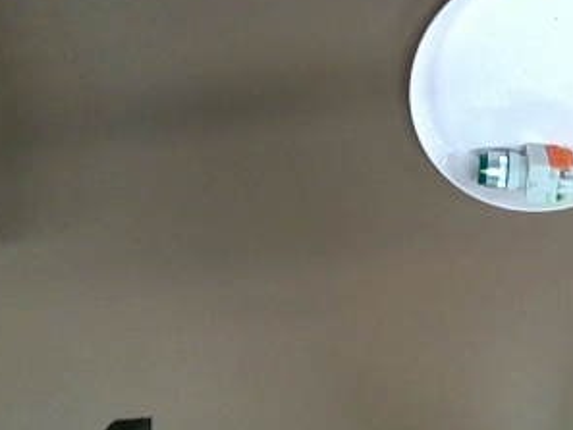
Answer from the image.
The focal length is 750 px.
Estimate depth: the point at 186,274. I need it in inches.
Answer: 24.9 inches.
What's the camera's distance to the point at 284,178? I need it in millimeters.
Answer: 575 millimeters.
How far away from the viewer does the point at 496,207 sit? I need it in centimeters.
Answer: 55.6 centimeters.
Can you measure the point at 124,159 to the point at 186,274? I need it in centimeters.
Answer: 10.9 centimeters.
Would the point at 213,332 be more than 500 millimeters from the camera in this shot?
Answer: Yep.
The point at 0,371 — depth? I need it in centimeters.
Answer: 71.8 centimeters.
